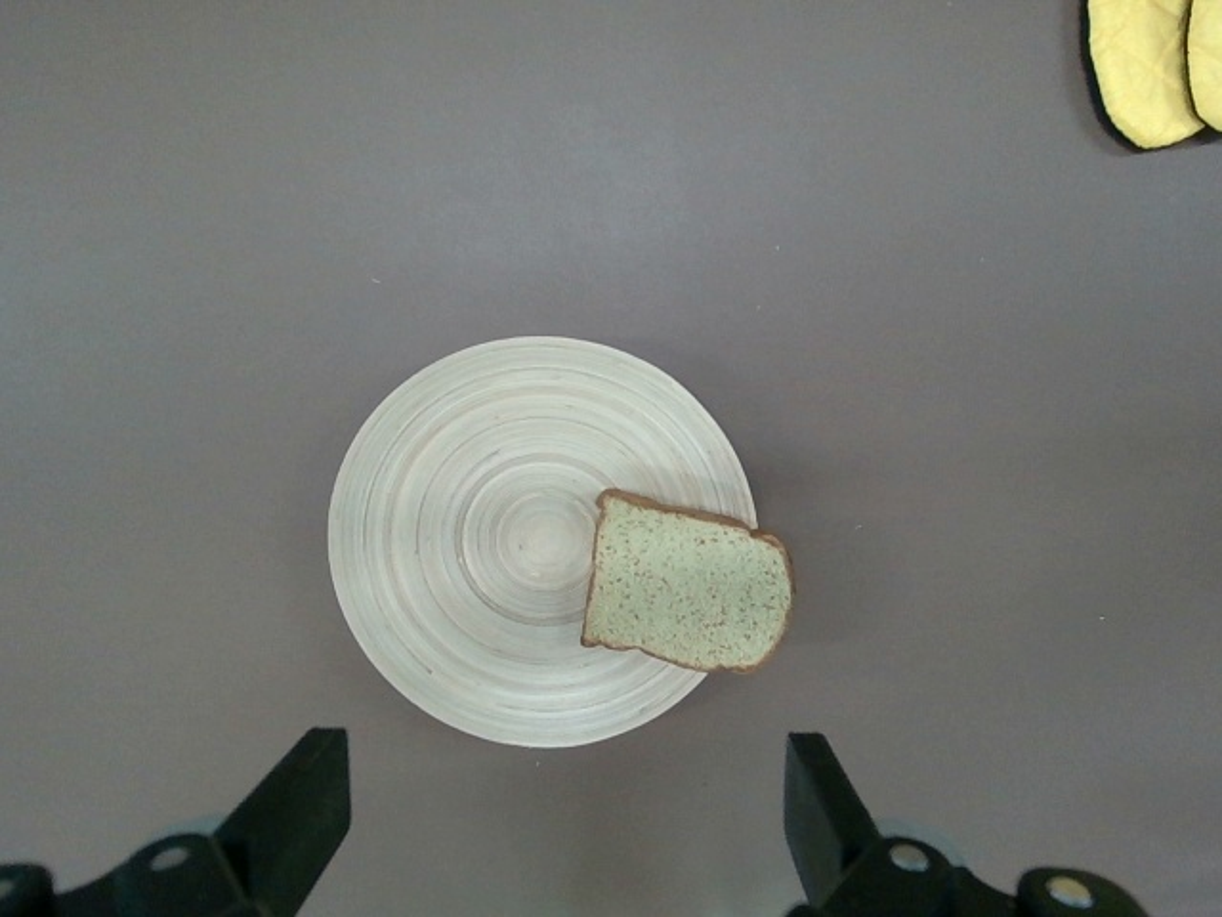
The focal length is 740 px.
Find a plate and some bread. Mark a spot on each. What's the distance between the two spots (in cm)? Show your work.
Plate: at (472, 478), depth ≈ 53.2 cm
Bread: at (690, 587), depth ≈ 51.0 cm
Difference across the image ≈ 17.1 cm
Depth difference = 53.2 - 51.0 = 2.2 cm
Distance = sqrt(difference across the image^2 + depth difference^2) = sqrt(17.1^2 + 2.2^2) = 17.2 cm
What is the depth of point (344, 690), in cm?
57.5
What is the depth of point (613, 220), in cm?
51.2
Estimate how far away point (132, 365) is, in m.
0.523
